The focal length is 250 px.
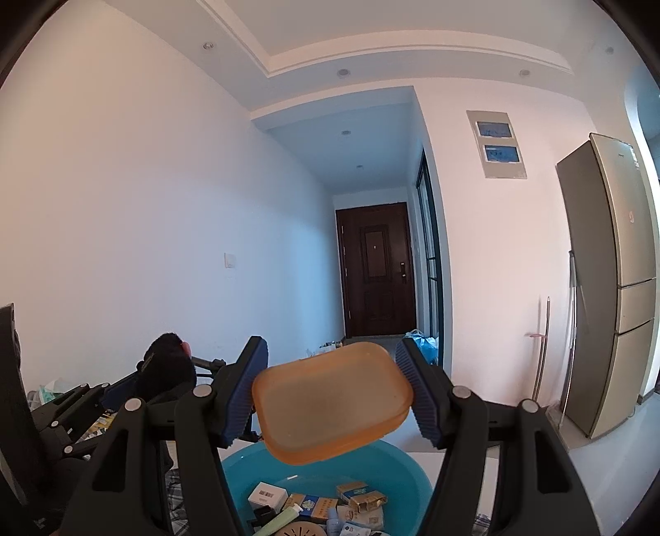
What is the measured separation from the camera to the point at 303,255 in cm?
267.2

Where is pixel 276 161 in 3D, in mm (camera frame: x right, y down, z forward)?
(-479, -1052, 2138)

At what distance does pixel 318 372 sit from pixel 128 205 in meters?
1.076

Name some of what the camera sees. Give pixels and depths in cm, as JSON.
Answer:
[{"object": "basin", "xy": [396, 466], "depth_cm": 32.3}, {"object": "orange translucent plastic box", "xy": [330, 404], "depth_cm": 8.1}]

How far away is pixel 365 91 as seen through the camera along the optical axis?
144.8 centimetres

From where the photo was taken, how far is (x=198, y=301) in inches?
45.41

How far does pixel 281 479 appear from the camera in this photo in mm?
357

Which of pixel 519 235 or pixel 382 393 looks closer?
pixel 382 393

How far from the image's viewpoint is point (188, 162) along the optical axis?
107.5 cm

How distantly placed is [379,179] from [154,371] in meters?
3.907

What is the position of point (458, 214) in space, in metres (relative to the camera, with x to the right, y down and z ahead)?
(0.760, -0.360, 1.321)

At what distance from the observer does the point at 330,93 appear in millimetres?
1498

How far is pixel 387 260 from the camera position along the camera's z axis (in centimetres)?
410.7

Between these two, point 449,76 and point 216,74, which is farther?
point 449,76

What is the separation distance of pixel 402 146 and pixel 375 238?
73.94 inches

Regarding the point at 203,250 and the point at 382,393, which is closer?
the point at 382,393

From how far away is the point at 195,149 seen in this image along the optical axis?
3.666 feet

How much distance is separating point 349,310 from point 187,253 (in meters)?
3.443
